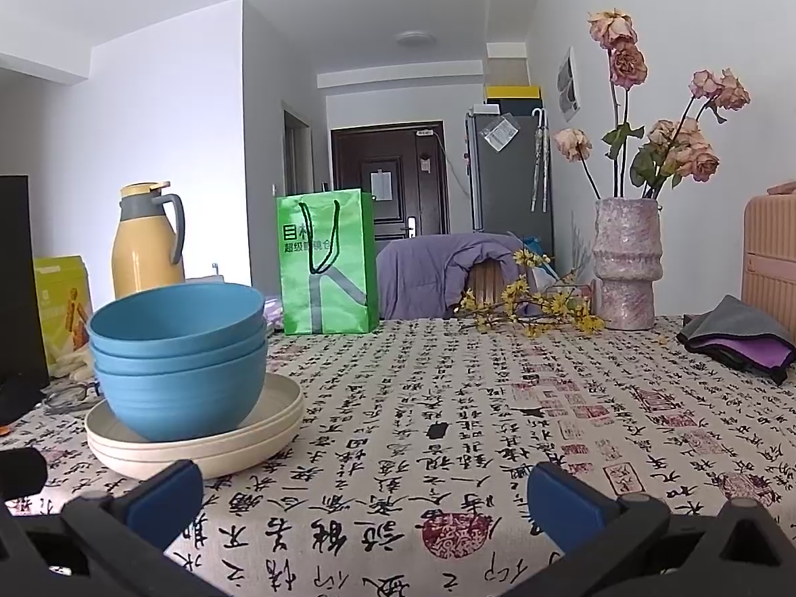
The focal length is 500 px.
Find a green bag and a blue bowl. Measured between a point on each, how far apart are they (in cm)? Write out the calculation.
Green bag: at (325, 232), depth ≈ 93.0 cm
Blue bowl: at (194, 403), depth ≈ 34.1 cm
Difference in the image plane ≈ 26.0 cm
Depth difference = 93.0 - 34.1 = 58.9 cm
Total distance = √(difference in the image plane² + depth difference²) = √(26.0² + 58.9²) = 64.4 cm
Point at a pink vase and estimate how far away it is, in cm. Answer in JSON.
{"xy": [626, 229], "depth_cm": 79.0}
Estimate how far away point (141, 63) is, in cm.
299.5
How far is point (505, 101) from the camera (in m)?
3.211
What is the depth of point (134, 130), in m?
3.103
